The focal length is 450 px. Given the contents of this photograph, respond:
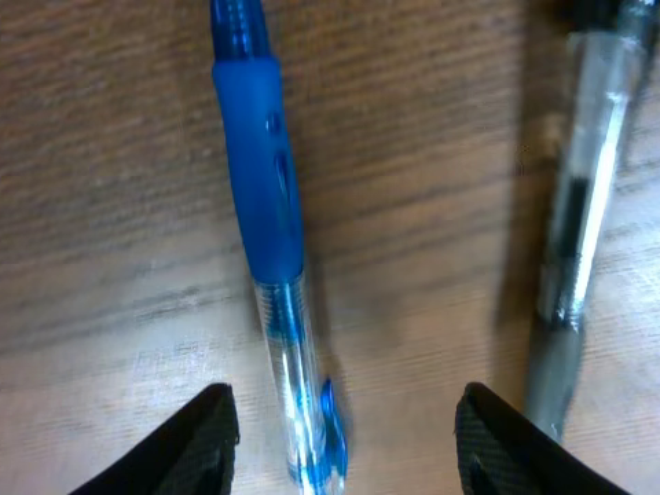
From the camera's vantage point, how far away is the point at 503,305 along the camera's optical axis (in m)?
0.100

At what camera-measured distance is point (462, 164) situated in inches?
3.41

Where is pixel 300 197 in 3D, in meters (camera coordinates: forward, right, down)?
(0.090, -0.006, -0.010)

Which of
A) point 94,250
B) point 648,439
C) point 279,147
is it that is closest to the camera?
point 279,147

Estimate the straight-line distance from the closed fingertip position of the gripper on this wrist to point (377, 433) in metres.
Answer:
0.031

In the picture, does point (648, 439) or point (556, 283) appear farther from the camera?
point (648, 439)

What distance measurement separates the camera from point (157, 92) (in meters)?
0.083

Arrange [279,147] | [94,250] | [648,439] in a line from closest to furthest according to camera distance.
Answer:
[279,147] < [94,250] < [648,439]

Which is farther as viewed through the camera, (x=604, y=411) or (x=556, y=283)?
(x=604, y=411)

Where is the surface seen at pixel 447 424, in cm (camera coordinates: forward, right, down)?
(11.8, 3.2, 4.7)

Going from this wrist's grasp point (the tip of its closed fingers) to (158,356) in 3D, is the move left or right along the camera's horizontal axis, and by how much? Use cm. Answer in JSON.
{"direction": "left", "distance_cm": 4.6}

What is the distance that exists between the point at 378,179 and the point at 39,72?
0.211 feet

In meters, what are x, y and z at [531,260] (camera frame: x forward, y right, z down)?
(0.095, 0.044, 0.003)

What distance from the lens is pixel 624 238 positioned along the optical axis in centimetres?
9.2

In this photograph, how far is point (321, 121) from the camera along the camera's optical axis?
0.274ft

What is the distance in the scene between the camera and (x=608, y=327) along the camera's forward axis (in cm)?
10.2

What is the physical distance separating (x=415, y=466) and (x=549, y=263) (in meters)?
0.072

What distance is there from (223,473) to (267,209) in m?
0.052

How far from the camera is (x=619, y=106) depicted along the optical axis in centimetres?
7.3

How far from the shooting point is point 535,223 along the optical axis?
9.1 centimetres

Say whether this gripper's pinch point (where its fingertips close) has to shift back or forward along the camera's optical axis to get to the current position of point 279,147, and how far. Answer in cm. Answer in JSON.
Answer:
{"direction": "back", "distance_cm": 1.7}

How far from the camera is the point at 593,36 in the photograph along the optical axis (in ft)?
0.225

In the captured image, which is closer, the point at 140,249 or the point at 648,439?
the point at 140,249

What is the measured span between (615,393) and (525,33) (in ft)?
0.306

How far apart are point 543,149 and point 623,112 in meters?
0.015

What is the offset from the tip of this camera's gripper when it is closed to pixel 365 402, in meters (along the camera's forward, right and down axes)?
(0.020, 0.005, 0.006)
